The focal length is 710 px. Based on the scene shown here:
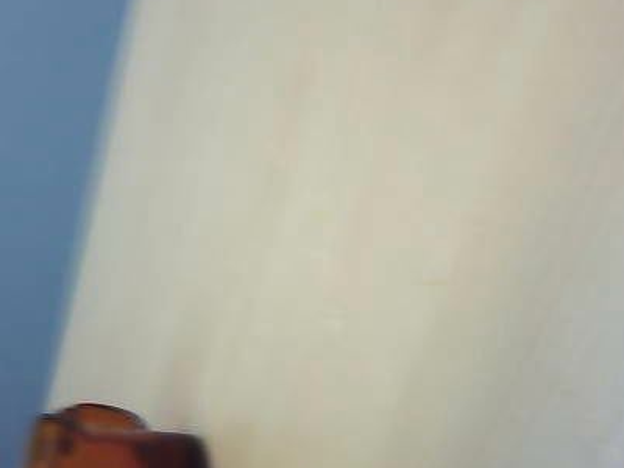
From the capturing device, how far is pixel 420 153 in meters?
0.181

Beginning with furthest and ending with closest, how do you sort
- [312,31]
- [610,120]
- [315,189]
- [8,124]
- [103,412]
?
[8,124] > [103,412] > [312,31] > [315,189] > [610,120]

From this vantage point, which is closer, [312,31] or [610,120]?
[610,120]

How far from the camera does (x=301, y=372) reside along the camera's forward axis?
0.218 m

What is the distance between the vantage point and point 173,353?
34.3 centimetres

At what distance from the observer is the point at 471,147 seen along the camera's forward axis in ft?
0.532

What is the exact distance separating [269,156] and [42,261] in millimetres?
428

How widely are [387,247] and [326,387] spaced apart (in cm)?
4.6

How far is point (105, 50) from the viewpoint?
0.583m

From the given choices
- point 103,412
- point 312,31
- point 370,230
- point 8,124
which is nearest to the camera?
point 370,230

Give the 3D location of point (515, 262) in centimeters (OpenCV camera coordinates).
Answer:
(4.1, 0.6, 14.3)

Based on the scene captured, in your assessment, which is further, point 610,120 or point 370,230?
point 370,230

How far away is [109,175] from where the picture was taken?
578 mm

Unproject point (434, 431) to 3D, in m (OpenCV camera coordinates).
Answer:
(0.027, 0.044, 0.156)

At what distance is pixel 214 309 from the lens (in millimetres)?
301

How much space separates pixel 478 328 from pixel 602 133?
4.6 cm

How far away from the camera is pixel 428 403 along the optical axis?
16.0cm

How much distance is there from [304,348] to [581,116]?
0.116 m

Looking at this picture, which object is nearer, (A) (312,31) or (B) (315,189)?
(B) (315,189)

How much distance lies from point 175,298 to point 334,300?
16.6 centimetres

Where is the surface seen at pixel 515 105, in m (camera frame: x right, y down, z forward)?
(0.043, -0.027, 0.152)

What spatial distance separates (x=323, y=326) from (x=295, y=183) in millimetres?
59

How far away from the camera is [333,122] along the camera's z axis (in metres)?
0.229
